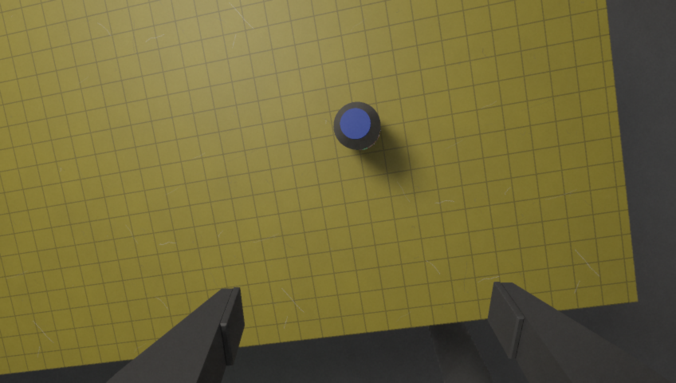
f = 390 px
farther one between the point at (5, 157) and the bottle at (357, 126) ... point at (5, 157)
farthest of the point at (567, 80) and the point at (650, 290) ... point at (650, 290)
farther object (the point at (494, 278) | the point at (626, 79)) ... point at (626, 79)
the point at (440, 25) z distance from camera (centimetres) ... 46.4
